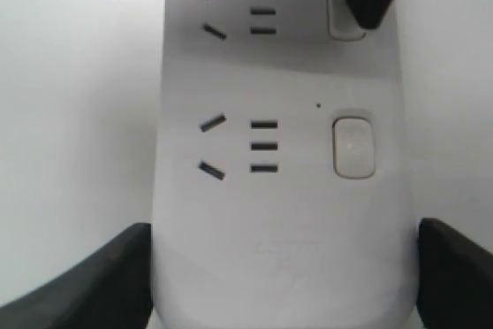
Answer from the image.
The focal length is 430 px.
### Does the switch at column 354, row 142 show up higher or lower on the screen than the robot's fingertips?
higher

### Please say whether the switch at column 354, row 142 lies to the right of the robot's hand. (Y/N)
Y

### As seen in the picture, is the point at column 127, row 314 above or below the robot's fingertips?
below

